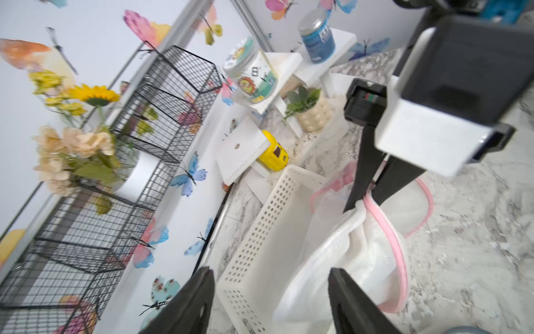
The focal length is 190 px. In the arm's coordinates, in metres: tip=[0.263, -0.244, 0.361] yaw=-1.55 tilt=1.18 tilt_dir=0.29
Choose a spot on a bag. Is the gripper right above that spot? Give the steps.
Bag: pixel (355, 240)
Going straight down, the gripper lands at: (311, 287)
Error right in the picture ≈ 0.033 m
Error up in the picture ≈ 0.029 m
Picture right, in the arm's axes = (cos(yaw), sin(yaw)) = (cos(-1.55), sin(-1.55)) = (0.021, -1.000)
Picture up, in the arm's axes = (-sin(yaw), cos(yaw)) = (1.000, 0.021)
Move = error right · picture right + error up · picture up = 0.033 · (0.021, -1.000) + 0.029 · (1.000, 0.021) = (0.030, -0.032) m
Target = tip + move = (0.263, -0.244) + (0.030, -0.032) = (0.293, -0.276) m
Distance to move = √(0.030² + (-0.032)²) = 0.044 m
Lined up (within 0.02 m)? 0.044 ≥ 0.02, so no
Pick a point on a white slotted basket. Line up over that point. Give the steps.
White slotted basket: pixel (258, 272)
Going straight down, the gripper lands at: (311, 287)
Error right in the picture ≈ -0.256 m
Error up in the picture ≈ 0.072 m
Picture right, in the arm's axes = (cos(yaw), sin(yaw)) = (cos(-1.55), sin(-1.55)) = (0.021, -1.000)
Picture up, in the arm's axes = (-sin(yaw), cos(yaw)) = (1.000, 0.021)
Move = error right · picture right + error up · picture up = -0.256 · (0.021, -1.000) + 0.072 · (1.000, 0.021) = (0.067, 0.258) m
Target = tip + move = (0.263, -0.244) + (0.067, 0.258) = (0.330, 0.014) m
Distance to move = √(0.067² + 0.258²) = 0.267 m
Lined up to begin with (within 0.02 m)? 0.267 ≥ 0.02, so no
